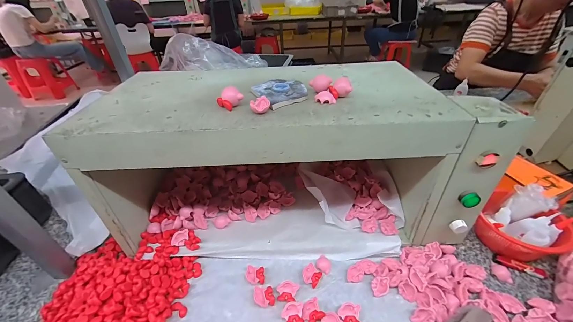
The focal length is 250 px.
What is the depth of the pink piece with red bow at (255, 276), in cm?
46.4
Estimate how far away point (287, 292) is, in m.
0.43
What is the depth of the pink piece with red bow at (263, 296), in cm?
43.5
